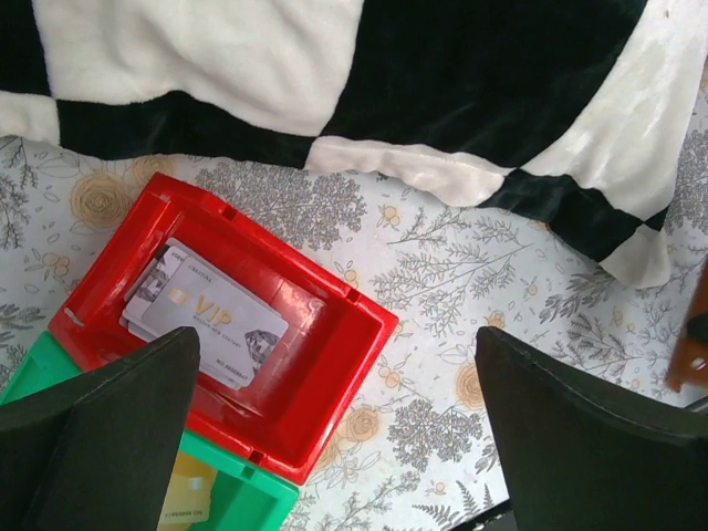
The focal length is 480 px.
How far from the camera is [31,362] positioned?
279 mm

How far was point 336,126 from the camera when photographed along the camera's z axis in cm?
28.0

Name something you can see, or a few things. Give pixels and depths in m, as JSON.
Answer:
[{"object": "VIP card", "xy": [207, 316], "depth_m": 0.327}]

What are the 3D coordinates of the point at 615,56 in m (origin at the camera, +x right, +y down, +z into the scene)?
(0.145, -0.116, 0.265)

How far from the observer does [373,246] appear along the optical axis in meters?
0.383

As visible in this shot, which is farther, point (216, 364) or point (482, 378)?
point (216, 364)

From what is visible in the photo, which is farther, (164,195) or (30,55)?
(164,195)

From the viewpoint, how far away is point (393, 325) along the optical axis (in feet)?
0.991

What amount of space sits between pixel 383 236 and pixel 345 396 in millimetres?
143

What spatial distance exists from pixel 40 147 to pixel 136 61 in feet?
0.451

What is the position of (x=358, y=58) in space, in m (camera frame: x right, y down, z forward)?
(0.002, -0.102, 0.234)

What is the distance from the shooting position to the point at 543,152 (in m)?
0.321

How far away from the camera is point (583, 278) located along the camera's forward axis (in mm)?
442

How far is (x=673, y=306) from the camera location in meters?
0.473

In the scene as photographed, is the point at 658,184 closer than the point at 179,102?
No

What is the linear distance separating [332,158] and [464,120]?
89mm

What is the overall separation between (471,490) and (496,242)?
0.703 feet

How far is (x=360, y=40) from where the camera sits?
8.93 inches
